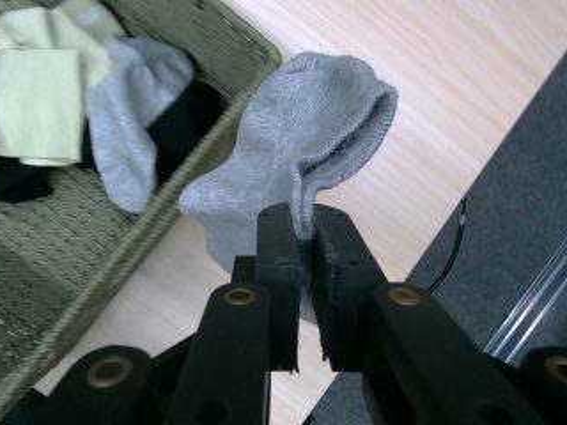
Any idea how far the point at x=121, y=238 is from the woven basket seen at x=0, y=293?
Close to 10.4 cm.

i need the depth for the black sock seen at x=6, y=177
It's 26.3 cm away.

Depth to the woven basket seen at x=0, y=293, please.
I'd estimate 29.5 cm.

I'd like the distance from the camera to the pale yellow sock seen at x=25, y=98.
Close to 26.6 cm.

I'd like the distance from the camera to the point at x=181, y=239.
The depth is 31.7 cm.

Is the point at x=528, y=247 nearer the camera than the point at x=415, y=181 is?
No.

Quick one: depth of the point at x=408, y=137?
34.1 cm or so.

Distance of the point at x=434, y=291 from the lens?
Looks like 103.7 cm.

